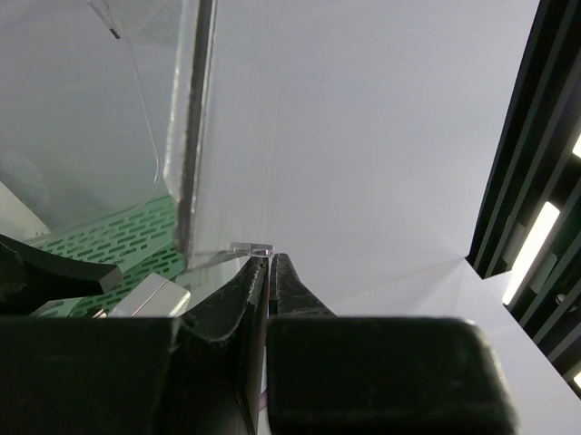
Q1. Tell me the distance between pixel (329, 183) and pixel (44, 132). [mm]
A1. 517 mm

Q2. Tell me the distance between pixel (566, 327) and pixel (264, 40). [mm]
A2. 3089 mm

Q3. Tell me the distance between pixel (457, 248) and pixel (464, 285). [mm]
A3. 110 mm

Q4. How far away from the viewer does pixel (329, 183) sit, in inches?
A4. 30.1 in

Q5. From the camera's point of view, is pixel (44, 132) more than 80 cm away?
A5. no

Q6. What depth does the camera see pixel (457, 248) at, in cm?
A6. 108.3 cm

